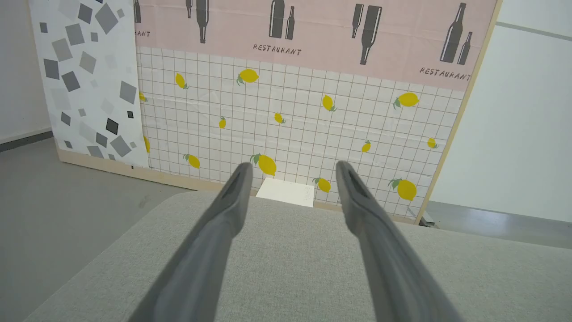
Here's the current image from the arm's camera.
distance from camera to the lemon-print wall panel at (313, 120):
0.84 meters
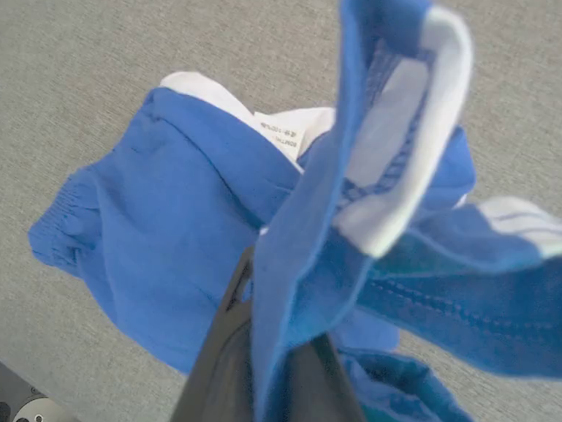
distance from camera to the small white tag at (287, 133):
0.18 meters
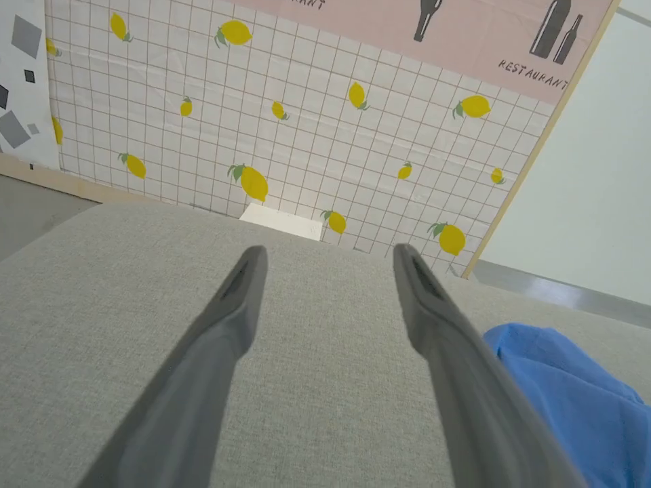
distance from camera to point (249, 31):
0.72 meters
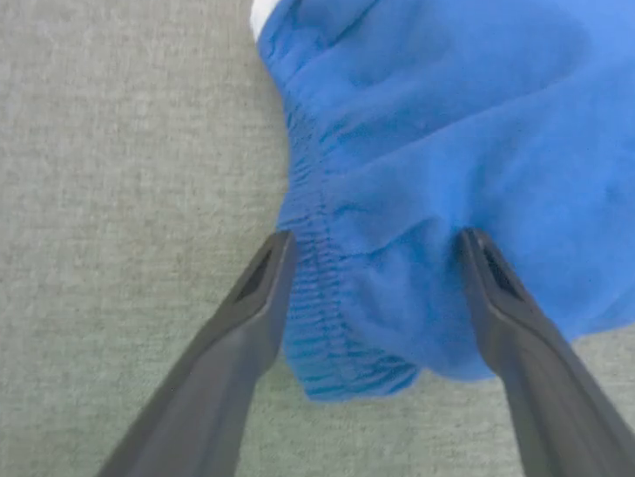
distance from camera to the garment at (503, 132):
0.10 meters
